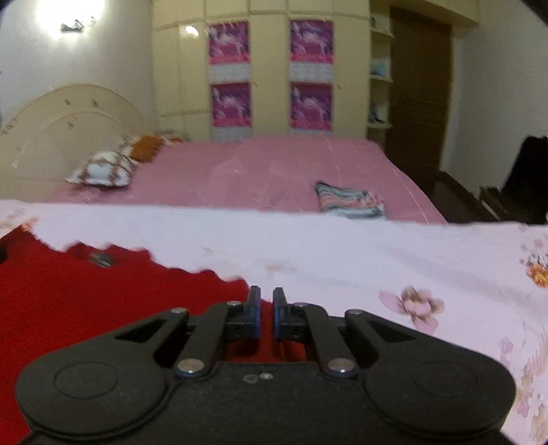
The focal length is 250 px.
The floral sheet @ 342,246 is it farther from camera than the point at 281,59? No
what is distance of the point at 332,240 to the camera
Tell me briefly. The point at 332,240 appears at a camera distance of 28 cm.
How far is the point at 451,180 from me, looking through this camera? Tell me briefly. From the viewpoint of this photo, the point at 451,180 is 238 cm away.
